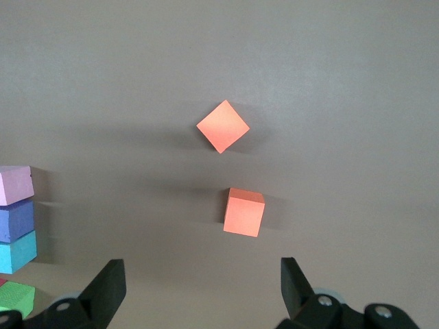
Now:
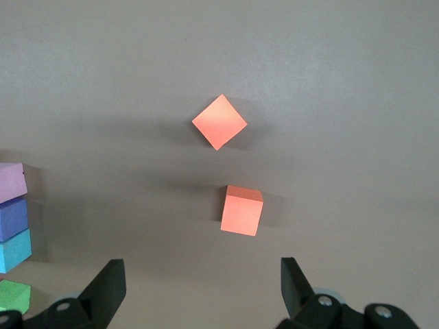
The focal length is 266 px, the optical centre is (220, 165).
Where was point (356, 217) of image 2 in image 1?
[355, 219]
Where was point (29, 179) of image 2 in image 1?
[36, 182]
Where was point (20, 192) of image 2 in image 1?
[27, 194]
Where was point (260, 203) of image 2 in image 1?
[262, 205]
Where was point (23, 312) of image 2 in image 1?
[27, 313]
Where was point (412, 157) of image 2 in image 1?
[408, 161]
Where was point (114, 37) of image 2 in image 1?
[122, 45]
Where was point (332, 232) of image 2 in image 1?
[331, 234]
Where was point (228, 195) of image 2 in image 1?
[231, 197]
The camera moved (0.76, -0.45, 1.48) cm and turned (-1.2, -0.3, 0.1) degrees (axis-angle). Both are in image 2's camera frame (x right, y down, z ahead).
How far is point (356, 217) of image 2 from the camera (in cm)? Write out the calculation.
In image 1: (355, 219)
Lens distortion: small
Without the rotation = (355, 219) rotated by (1.2, 0.3, -0.1) degrees = (356, 213)
Shift in y = 213 − 217 = -4 px, too small to triangulate
Estimated depth ≈ 47.9 cm
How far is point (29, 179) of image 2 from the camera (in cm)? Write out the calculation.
In image 1: (36, 182)
Lens distortion: small
Without the rotation = (36, 182) rotated by (1.2, 0.3, -0.1) degrees = (38, 177)
Shift in x = 38 − 29 = 9 px, too small to triangulate
Estimated depth ≈ 50.2 cm
